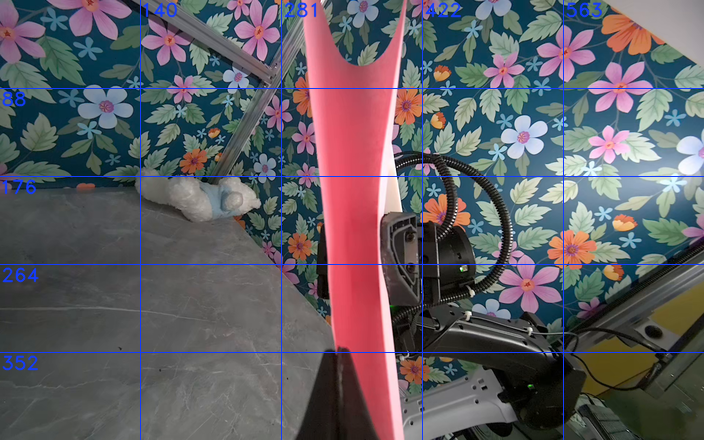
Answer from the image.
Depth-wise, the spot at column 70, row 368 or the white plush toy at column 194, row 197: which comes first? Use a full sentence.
Looking at the spot at column 70, row 368 and the white plush toy at column 194, row 197, what sits nearer the lens is the spot at column 70, row 368.
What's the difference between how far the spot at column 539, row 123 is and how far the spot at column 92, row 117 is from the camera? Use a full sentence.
Seen from the camera, the spot at column 539, row 123 lies further off than the spot at column 92, row 117 by about 0.071 m.
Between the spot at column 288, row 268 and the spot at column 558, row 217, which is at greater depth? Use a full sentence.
Checking the spot at column 288, row 268 against the spot at column 558, row 217, the farther from the camera turns out to be the spot at column 288, row 268.
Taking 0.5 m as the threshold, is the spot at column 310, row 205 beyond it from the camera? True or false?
True
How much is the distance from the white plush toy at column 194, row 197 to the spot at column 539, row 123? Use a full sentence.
The distance of the white plush toy at column 194, row 197 from the spot at column 539, row 123 is about 0.790 m.
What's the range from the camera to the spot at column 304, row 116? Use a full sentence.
Seen from the camera, the spot at column 304, row 116 lies at a depth of 0.735 m.
